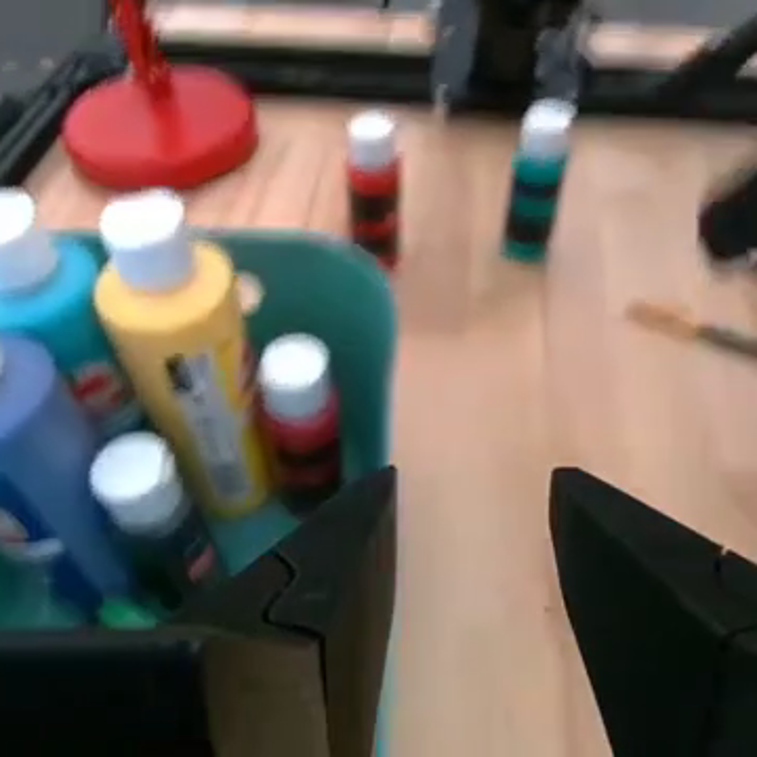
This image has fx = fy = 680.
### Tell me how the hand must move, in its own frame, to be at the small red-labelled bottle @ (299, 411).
5.7 centimeters left; 4.8 centimeters down; 15.7 centimeters forward

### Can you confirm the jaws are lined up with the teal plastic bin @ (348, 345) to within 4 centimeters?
No

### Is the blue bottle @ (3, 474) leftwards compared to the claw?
Yes

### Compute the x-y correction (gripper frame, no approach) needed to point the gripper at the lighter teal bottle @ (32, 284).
14.1 centimeters left; 0.9 centimeters up

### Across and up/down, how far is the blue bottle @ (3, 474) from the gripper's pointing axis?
13.8 centimeters left; 4.2 centimeters down

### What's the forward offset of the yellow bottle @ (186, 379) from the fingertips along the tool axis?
14.0 centimeters

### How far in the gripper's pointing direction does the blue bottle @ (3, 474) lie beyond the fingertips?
9.0 centimeters

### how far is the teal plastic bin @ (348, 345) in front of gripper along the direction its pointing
20.9 centimeters

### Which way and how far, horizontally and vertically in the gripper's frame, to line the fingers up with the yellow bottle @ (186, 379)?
9.5 centimeters left; 2.8 centimeters down

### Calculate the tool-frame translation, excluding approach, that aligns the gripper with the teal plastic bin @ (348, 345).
4.2 centimeters left; 3.6 centimeters down

